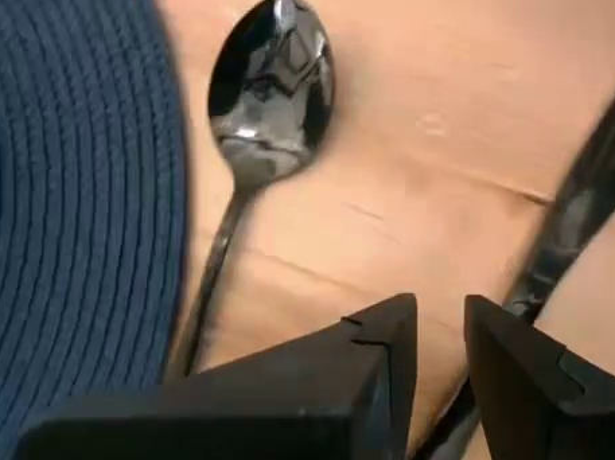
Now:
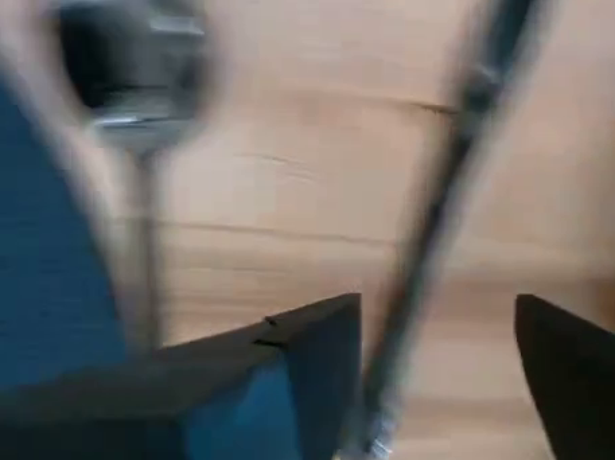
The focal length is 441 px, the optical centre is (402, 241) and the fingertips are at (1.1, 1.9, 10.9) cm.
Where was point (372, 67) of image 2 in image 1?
[485, 151]
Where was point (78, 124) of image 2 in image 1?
[205, 130]
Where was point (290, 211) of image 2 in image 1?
[370, 270]
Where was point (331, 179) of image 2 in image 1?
[420, 248]
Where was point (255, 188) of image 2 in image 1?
[343, 239]
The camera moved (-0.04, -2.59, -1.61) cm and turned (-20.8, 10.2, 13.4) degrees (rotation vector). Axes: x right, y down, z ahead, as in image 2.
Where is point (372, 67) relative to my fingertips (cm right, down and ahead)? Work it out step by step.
In image 1: (485, 151)
Lens distortion: small
Without the rotation = (485, 151) rotated by (20.8, -10.2, -13.4) degrees = (365, -45)
Disparity in y = -45 − 67 = -112 px
Pixels from centre = -45 − 241 = -286 px
Depth = (focal length × move down − pixels from centre × move ahead) / disparity = (441 × (-2.59) − (-286) × (-1.61)) / (-112) = (-1142.19 − 460.46) / (-112) = -1602.65 / (-112) = 14.3 cm
Right of the camera = (x − centre x) × depth / focal length = (372 − 402) × 14.3 / 441 = -1.0 cm
Down from the camera = (y − centre y) × depth / focal length = (67 − 241) × 14.3 / 441 = -5.6 cm
From the fingertips = (right, down, depth) − fingertips = (-1.0, -5.6, 14.3) − (1.1, 1.9, 10.9) = (-2.1, -7.5, 3.4) cm
Is that point where the fingertips would close? no
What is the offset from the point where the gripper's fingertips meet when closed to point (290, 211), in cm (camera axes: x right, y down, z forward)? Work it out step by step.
In image 1: (370, 270)
Lens distortion: small
Without the rotation = (370, 270) rotated by (20.8, -10.2, -13.4) degrees = (275, 123)
Disparity in y = 123 − 211 = -88 px
Pixels from centre = 123 − 241 = -118 px
Depth = (focal length × move down − pixels from centre × move ahead) / disparity = (441 × (-2.59) − (-118) × (-1.61)) / (-88) = (-1142.19 − 189.98) / (-88) = -1332.17 / (-88) = 15.1 cm
Right of the camera = (x − centre x) × depth / focal length = (290 − 402) × 15.1 / 441 = -3.8 cm
Down from the camera = (y − centre y) × depth / focal length = (211 − 241) × 15.1 / 441 = -1.0 cm
From the fingertips = (right, down, depth) − fingertips = (-3.8, -1.0, 15.1) − (1.1, 1.9, 10.9) = (-4.9, -2.9, 4.2) cm
Is that point where the fingertips would close? no
